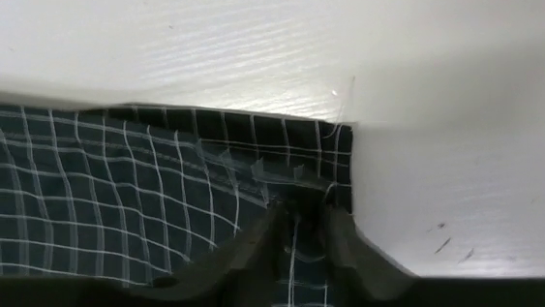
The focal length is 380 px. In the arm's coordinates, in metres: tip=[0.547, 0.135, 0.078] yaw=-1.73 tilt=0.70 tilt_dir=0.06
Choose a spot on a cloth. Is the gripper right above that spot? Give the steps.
Cloth: pixel (121, 194)
Where the gripper would land: (323, 186)
Offset right in the picture ≈ -0.120 m
Offset up in the picture ≈ -0.011 m
Picture right, in the arm's axes = (cos(yaw), sin(yaw)) = (cos(-1.73), sin(-1.73)) = (-0.159, -0.987)
Picture up, in the arm's axes = (-sin(yaw), cos(yaw)) = (0.987, -0.159)
Move = offset right × picture right + offset up × picture up = -0.120 × (-0.159, -0.987) + (-0.011) × (0.987, -0.159) = (0.008, 0.120) m
Goal = tip + move = (0.547, 0.135) + (0.008, 0.120) = (0.555, 0.255) m
Length of the move = √(0.008² + 0.120²) = 0.120 m
Lined up (within 0.02 m)? 0.120 ≥ 0.02, so no
